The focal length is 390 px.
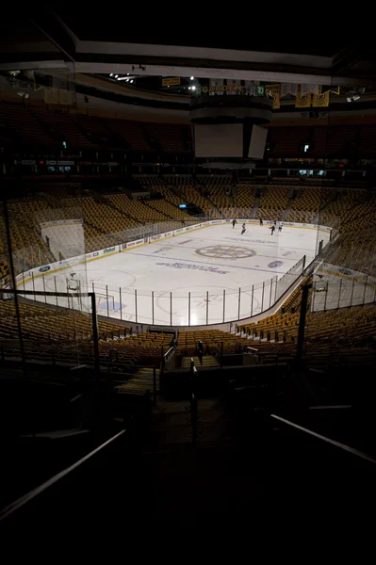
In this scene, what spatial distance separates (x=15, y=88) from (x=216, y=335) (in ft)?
30.4

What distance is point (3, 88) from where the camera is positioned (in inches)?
99.0

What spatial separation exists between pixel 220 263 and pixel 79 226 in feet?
61.8

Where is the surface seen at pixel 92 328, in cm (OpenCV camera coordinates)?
(-125, 60, 511)

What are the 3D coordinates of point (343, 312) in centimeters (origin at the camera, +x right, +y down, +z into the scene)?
(429, 82, 1078)

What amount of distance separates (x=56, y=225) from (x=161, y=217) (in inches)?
1228

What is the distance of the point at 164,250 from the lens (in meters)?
26.5

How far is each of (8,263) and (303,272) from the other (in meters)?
15.8

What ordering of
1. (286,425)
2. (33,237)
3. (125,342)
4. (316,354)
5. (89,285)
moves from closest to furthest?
(286,425)
(316,354)
(33,237)
(125,342)
(89,285)

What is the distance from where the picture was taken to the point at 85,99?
33062 millimetres

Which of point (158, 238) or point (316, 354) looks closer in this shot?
point (316, 354)

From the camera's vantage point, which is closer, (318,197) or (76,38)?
(76,38)

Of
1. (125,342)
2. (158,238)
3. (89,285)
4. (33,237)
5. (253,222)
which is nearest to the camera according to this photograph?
(33,237)

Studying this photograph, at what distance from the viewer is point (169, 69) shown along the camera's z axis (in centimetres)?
325

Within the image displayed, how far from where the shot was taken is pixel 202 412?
4891 millimetres

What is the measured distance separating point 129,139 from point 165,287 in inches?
1135

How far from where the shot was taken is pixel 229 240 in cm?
3031

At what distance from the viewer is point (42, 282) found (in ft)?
27.5

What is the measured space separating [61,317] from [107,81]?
31103 mm

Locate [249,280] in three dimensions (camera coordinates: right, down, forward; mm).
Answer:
(2937, -113, 18734)

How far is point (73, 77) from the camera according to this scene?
3217 mm

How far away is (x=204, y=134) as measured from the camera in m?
24.4

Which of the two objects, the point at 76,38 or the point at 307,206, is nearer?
the point at 76,38
